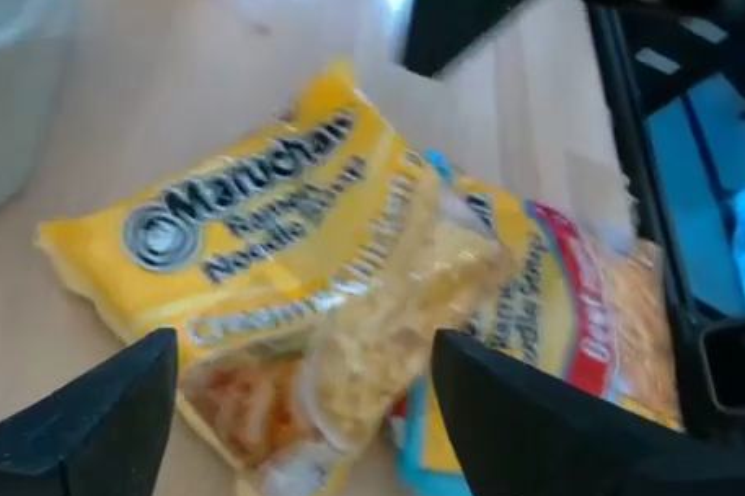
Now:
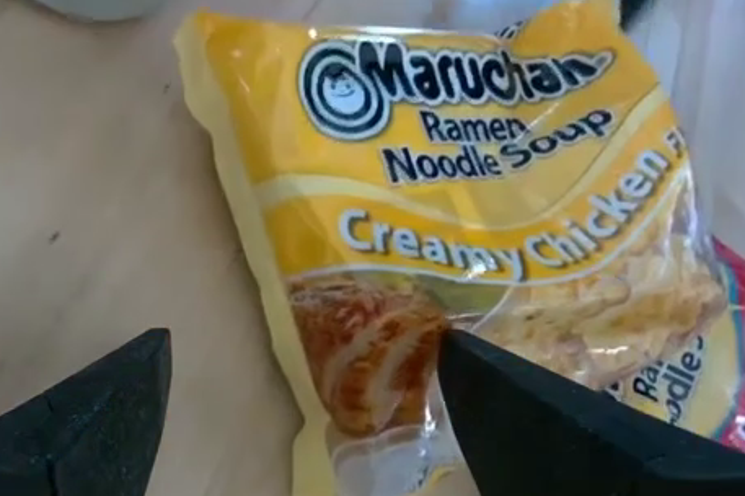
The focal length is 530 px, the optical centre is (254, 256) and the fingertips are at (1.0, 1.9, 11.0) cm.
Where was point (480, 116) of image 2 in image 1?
[275, 198]
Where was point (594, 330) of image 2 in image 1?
[412, 318]
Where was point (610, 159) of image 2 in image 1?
[372, 191]
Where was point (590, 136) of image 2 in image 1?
[354, 180]
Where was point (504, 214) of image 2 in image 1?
[313, 264]
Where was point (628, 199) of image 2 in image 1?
[391, 217]
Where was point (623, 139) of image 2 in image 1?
[375, 174]
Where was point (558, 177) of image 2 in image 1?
[343, 219]
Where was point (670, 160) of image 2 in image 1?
[413, 174]
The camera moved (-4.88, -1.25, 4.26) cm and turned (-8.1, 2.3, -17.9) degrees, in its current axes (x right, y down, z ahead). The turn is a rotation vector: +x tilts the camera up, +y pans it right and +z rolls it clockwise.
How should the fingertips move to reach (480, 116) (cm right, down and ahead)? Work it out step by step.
Match in image 1: (275, 198)
Lens distortion: small
Corrected for the turn = (275, 198) rotated by (8.1, -2.3, 17.9) degrees = (283, 128)
Parallax in x = 283 − 480 = -197 px
Pixels from centre = 283 − 254 = 29 px
Depth = (focal length × move right − pixels from centre × move ahead) / parallax = (530 × (-4.88) − 29 × 4.26) / (-197) = (-2586.4 − 123.54) / (-197) = -2709.94 / (-197) = 13.8 cm
Right of the camera = (x − centre x) × depth / focal length = (480 − 254) × 13.8 / 530 = 5.9 cm
Down from the camera = (y − centre y) × depth / focal length = (116 − 256) × 13.8 / 530 = -3.6 cm
From the fingertips = (right, down, depth) − fingertips = (5.9, -3.6, 13.8) − (1.0, 1.9, 11.0) = (4.9, -5.5, 2.8) cm
Between the fingers? no
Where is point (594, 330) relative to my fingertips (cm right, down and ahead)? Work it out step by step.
Match in image 1: (412, 318)
Lens distortion: small
Corrected for the turn = (412, 318) rotated by (8.1, -2.3, 17.9) degrees = (373, 285)
Parallax in x = 373 − 594 = -221 px
Pixels from centre = 373 − 254 = 119 px
Depth = (focal length × move right − pixels from centre × move ahead) / parallax = (530 × (-4.88) − 119 × 4.26) / (-221) = (-2586.4 − 506.94) / (-221) = -3093.34 / (-221) = 14.0 cm
Right of the camera = (x − centre x) × depth / focal length = (594 − 254) × 14.0 / 530 = 9.0 cm
Down from the camera = (y − centre y) × depth / focal length = (330 − 256) × 14.0 / 530 = 2.0 cm
From the fingertips = (right, down, depth) − fingertips = (9.0, 2.0, 14.0) − (1.0, 1.9, 11.0) = (8.0, 0.1, 3.0) cm
Between the fingers? no
